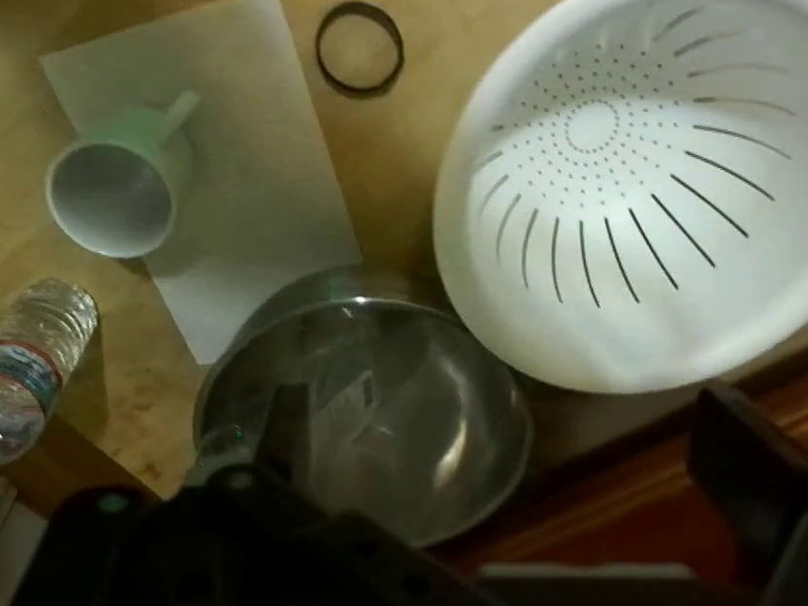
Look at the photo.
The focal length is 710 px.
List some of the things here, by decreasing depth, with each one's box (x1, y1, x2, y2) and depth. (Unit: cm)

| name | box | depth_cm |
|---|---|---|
| metal bowl | [194, 268, 533, 546] | 62.2 |
| light green mug | [45, 91, 199, 258] | 50.4 |

